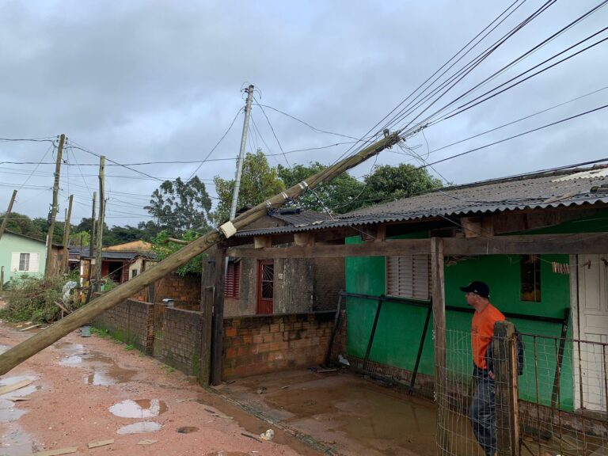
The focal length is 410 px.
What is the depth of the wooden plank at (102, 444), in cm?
497.7
